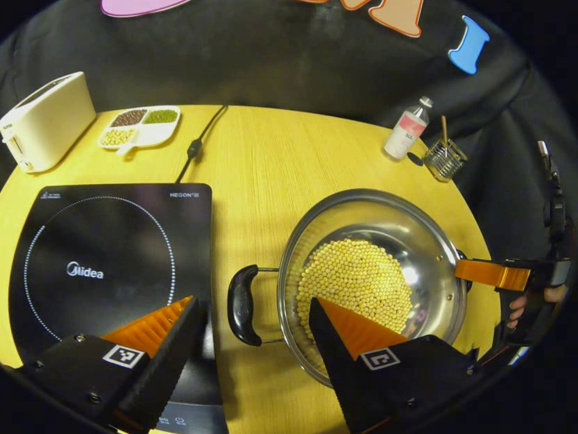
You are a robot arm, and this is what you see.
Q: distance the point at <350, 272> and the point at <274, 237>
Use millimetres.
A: Close to 111 mm.
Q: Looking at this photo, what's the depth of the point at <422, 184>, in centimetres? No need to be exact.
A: Roughly 47 cm from the viewpoint.
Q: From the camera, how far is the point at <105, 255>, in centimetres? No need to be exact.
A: 16 cm or so.
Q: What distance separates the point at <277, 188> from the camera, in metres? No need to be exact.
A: I'd say 0.34 m.
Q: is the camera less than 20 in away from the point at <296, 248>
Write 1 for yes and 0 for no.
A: 1
